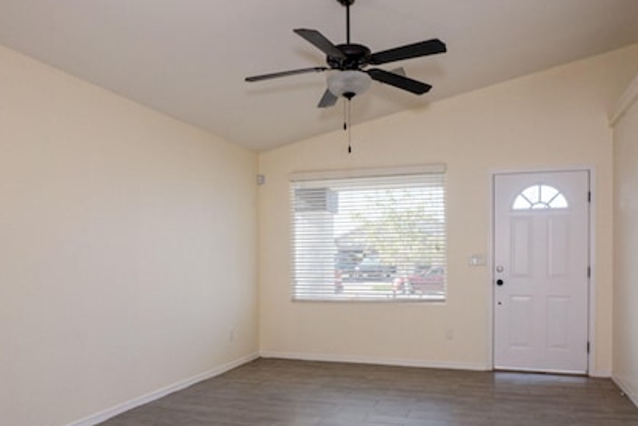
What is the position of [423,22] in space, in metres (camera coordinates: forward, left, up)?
(3.49, -0.77, 1.37)

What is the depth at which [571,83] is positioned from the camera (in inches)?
190

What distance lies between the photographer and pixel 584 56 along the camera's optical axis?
4.70 meters

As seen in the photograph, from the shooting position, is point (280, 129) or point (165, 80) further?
point (280, 129)

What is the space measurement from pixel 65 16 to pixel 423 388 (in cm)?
396

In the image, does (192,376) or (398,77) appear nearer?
(398,77)

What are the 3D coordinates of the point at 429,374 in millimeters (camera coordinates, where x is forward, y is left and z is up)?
(4765, -1188, -1730)

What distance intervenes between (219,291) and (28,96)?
2.59m

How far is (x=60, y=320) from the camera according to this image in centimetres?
338

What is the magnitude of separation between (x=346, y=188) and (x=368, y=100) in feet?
3.64

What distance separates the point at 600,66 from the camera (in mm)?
4746

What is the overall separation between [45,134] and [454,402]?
3.75 metres

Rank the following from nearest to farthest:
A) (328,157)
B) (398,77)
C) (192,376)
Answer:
1. (398,77)
2. (192,376)
3. (328,157)

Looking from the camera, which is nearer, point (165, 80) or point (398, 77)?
point (398, 77)

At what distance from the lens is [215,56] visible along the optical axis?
3.60m

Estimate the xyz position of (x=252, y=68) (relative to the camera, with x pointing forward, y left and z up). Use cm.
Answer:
(383, 51, 112)

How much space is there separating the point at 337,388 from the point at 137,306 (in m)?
1.96

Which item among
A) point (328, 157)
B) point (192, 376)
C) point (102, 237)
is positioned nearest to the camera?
point (102, 237)

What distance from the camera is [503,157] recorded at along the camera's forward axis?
197 inches

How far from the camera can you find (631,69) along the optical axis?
4633 millimetres

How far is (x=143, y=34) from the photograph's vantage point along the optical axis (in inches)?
127

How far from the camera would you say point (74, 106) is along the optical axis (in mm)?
3633

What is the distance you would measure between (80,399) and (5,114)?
204 cm
